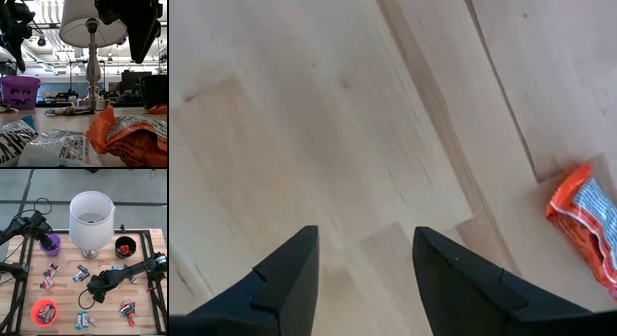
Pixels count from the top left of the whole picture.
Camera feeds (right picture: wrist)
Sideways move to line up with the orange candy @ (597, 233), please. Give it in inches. right: 5.5
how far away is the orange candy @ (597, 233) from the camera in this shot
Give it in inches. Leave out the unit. 7.9
